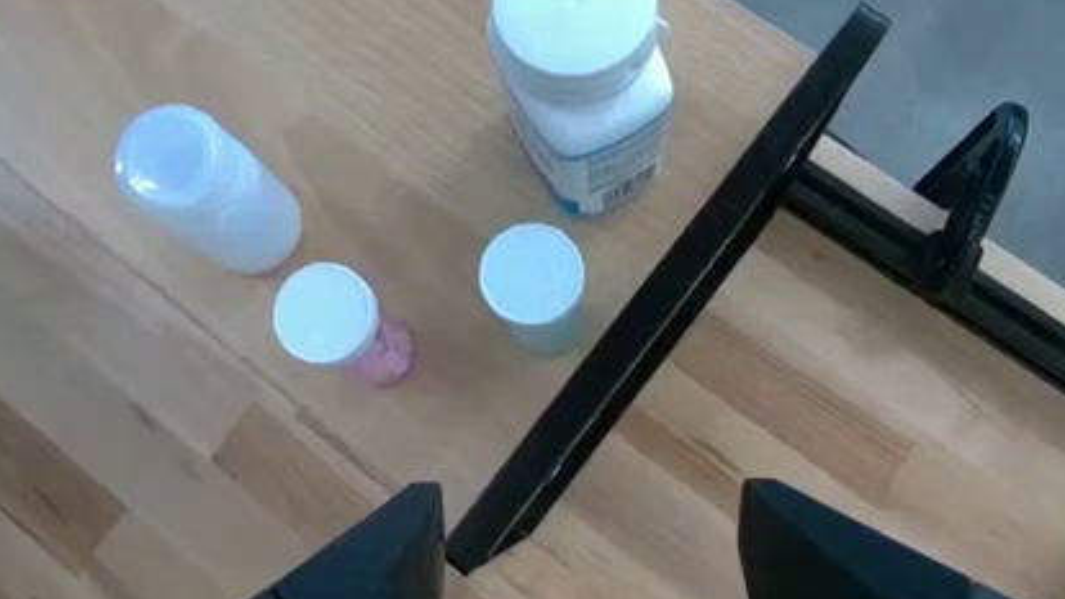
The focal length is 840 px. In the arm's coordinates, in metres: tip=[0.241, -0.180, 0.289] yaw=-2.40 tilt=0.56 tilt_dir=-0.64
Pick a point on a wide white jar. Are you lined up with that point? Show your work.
Wide white jar: pixel (577, 37)
Going straight down, the gripper lands at: (622, 528)
Error right in the image ~ -0.007 m
Error up in the image ~ 0.111 m
Image right, in the arm's axes = (cos(yaw), sin(yaw)) = (cos(-2.40), sin(-2.40)) = (-0.737, -0.675)
Image up, in the arm's axes = (-sin(yaw), cos(yaw)) = (0.675, -0.737)
Move = error right * image right + error up * image up = -0.007 * (-0.737, -0.675) + 0.111 * (0.675, -0.737) = (0.080, -0.077) m
Goal = tip + move = (0.241, -0.180) + (0.080, -0.077) = (0.321, -0.257) m
Length of the move = sqrt(0.080**2 + (-0.077)**2) = 0.111 m
Lined up (within 0.02 m)? 0.111 >= 0.02, so no
